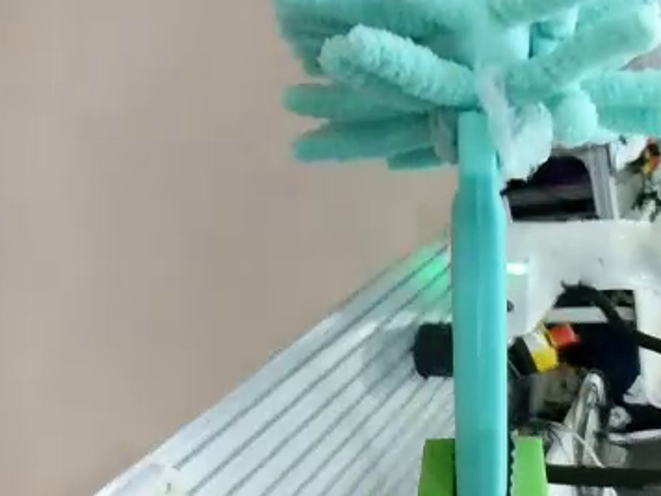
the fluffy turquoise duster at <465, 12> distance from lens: 4 in
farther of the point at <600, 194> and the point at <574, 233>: The point at <600, 194>
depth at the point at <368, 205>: 23 in
